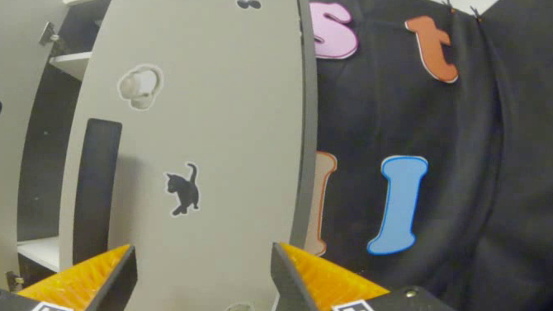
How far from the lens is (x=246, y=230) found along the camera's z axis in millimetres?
292

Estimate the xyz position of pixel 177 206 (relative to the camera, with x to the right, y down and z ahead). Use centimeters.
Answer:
(-10.1, 6.2, 25.8)

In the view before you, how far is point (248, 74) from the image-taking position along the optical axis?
0.298 meters

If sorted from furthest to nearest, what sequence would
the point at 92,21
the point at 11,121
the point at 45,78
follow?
the point at 92,21, the point at 45,78, the point at 11,121

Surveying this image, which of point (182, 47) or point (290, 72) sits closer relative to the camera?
point (182, 47)

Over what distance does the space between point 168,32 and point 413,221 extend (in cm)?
76.2

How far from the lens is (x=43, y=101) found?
0.369 metres

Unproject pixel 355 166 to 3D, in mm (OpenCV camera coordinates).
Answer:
(206, 33, 664)

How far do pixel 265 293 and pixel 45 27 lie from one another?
662 millimetres

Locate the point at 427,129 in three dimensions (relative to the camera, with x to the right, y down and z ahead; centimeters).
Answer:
(45.3, -7.3, 68.1)

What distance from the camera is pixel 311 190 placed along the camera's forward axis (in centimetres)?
32.5

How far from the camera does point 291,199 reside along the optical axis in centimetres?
31.5

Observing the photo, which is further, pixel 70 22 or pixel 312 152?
pixel 70 22

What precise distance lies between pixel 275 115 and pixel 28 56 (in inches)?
18.62

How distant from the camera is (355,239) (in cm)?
65.6

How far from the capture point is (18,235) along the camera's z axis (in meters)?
0.310

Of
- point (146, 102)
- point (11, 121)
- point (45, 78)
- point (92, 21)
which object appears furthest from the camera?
point (92, 21)

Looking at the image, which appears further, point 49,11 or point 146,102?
point 49,11

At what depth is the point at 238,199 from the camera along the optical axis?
288 mm

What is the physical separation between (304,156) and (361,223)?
0.437 meters

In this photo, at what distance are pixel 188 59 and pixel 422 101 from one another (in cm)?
68.5

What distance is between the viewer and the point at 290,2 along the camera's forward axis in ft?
1.114

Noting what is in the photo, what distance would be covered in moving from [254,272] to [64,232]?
22.2 centimetres
